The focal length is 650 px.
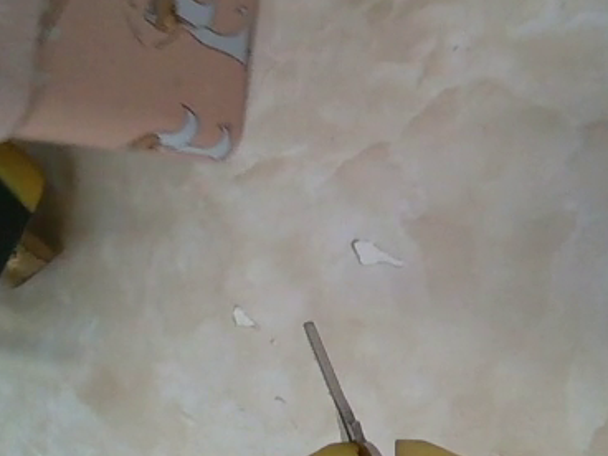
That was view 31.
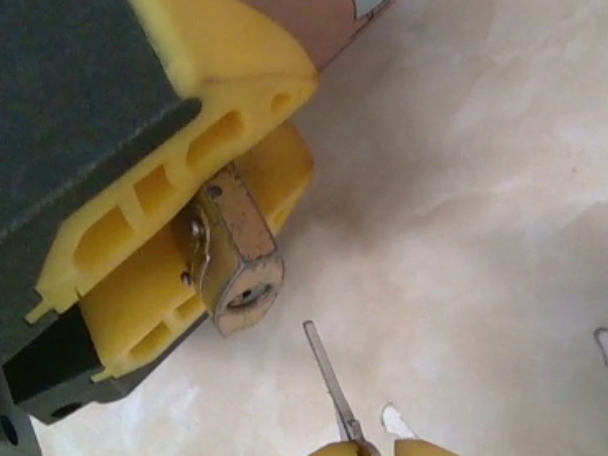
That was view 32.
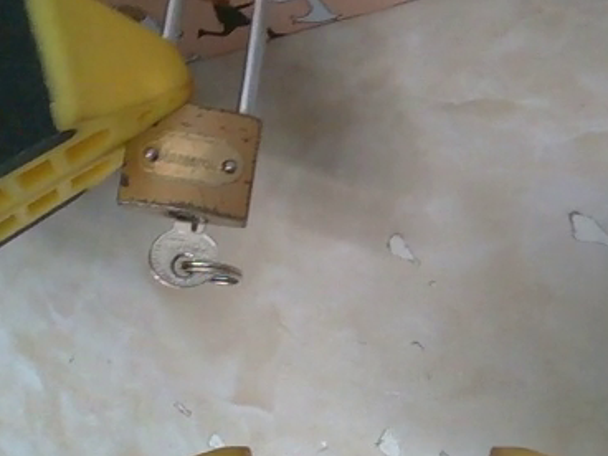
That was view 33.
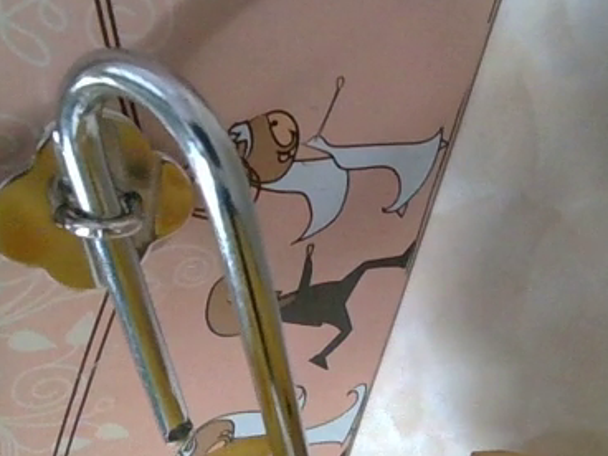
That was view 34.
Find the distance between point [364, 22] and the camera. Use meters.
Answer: About 0.095 meters.
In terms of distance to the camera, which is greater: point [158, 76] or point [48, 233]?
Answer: Point [48, 233].
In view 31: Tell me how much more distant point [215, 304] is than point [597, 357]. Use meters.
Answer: About 0.075 meters.
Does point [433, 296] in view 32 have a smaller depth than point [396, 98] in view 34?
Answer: No.
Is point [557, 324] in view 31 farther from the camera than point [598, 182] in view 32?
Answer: Yes.
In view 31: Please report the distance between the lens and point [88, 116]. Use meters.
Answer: About 0.173 meters.
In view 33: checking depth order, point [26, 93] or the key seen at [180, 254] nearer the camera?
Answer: Point [26, 93].
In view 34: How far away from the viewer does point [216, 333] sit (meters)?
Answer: About 0.114 meters.
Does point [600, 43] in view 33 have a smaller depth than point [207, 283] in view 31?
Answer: Yes.
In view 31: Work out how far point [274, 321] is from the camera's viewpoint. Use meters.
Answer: About 0.201 meters.
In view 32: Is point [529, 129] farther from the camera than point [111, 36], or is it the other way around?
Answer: Point [529, 129].
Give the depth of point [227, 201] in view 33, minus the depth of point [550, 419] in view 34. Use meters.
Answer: 0.060 meters.
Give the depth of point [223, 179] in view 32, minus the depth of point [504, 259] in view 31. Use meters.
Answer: -0.042 meters.
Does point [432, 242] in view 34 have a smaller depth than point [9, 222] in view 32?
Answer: No.
